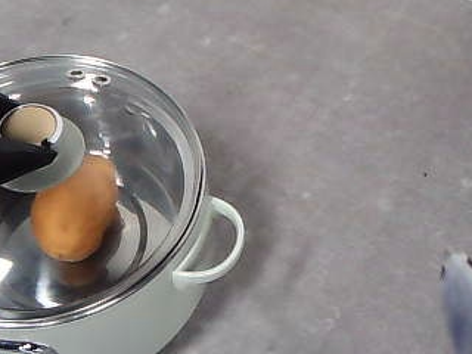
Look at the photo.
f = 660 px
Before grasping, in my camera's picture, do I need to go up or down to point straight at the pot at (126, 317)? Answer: Down.
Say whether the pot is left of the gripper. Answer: Yes.
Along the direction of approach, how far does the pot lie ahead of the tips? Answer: 27 centimetres.
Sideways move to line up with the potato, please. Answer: Left 11 centimetres.
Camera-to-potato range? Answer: 52 centimetres.
